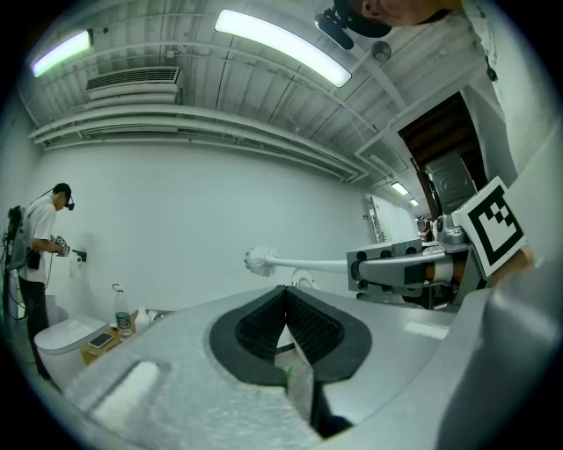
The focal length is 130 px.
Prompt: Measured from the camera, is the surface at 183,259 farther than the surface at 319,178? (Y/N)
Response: N

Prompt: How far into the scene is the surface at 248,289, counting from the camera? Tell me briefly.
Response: Somewhere near 1.23 m.

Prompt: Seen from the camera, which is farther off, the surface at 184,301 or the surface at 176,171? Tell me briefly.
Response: That's the surface at 176,171.

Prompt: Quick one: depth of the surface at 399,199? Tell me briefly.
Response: Depth: 3.93 m.

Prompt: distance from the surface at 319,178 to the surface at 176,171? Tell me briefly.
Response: The distance is about 2.13 m.

